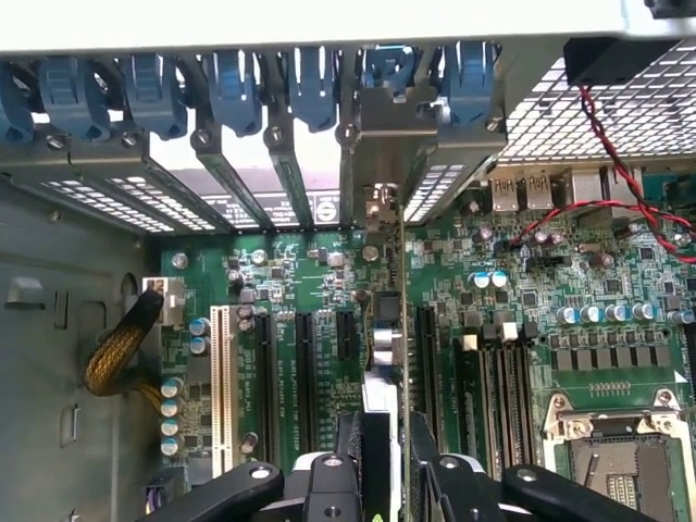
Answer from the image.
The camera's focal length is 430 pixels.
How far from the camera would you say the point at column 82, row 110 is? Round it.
11 cm from the camera.
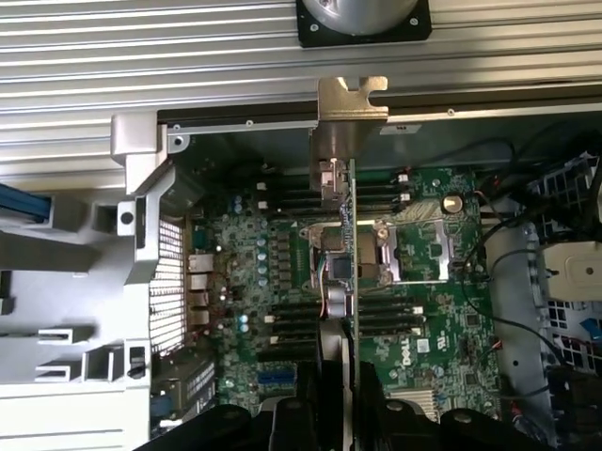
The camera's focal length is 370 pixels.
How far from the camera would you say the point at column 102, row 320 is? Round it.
40 cm from the camera.
